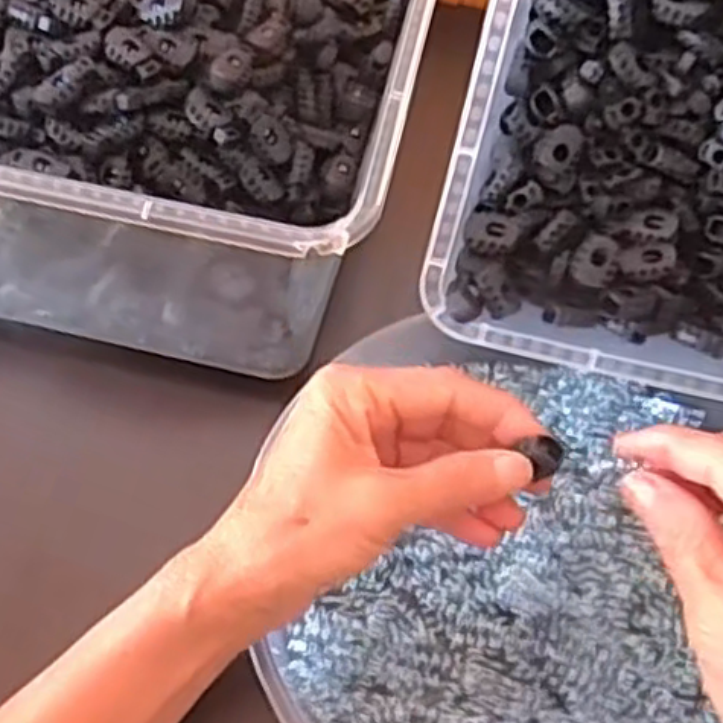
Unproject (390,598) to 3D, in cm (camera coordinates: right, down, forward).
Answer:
(1.1, 9.7, 39.0)

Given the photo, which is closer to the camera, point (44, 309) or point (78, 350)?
point (44, 309)

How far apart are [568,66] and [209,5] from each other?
164 millimetres

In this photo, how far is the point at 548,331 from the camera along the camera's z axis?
400 millimetres

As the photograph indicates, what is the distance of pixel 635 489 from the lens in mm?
321

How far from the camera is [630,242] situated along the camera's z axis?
409mm

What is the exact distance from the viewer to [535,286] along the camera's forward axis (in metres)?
0.41

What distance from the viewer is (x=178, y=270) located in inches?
15.55

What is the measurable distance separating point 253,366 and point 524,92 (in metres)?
0.16

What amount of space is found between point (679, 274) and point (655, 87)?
76 millimetres

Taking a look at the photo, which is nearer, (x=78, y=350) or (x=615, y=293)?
(x=615, y=293)

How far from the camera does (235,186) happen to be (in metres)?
0.41

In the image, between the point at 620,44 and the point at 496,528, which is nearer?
the point at 496,528

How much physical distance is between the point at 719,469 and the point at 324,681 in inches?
6.48

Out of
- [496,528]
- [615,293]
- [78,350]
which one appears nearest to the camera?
[496,528]

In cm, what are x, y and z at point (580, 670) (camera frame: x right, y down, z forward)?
(8.4, 12.0, 37.9)

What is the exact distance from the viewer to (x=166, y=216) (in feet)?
1.02

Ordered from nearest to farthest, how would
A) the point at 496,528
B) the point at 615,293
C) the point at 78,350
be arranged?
1. the point at 496,528
2. the point at 615,293
3. the point at 78,350

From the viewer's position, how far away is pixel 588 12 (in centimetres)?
40.6

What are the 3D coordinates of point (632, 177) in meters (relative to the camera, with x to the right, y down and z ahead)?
(0.109, -0.074, 0.412)

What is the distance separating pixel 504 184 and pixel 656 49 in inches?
3.16

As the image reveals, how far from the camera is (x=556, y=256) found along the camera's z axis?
0.41 m

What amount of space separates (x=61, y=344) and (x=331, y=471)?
1.015 ft
